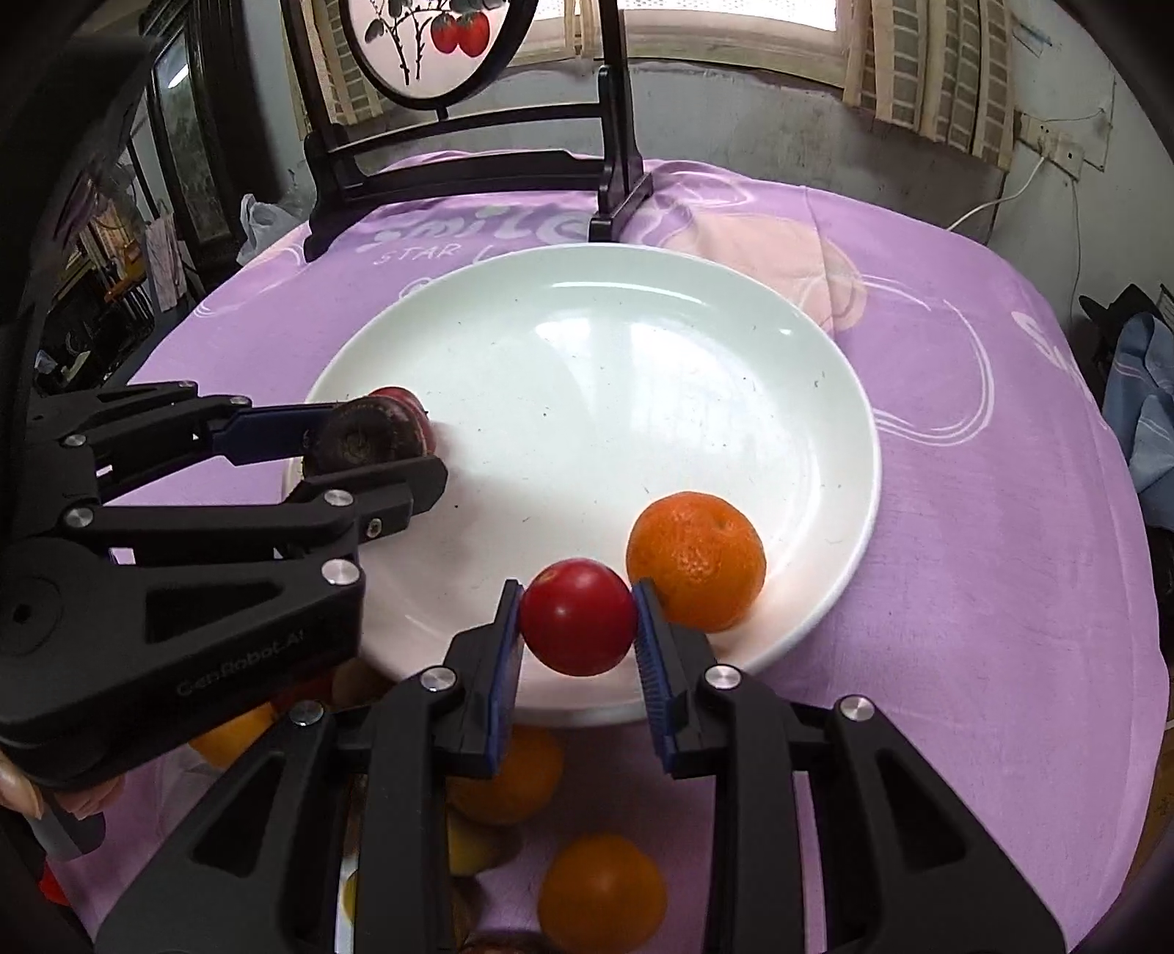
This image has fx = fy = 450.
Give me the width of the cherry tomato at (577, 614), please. about 2.8 cm
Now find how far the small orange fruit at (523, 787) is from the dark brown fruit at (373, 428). about 11.5 cm
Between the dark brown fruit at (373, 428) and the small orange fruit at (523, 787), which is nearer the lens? the small orange fruit
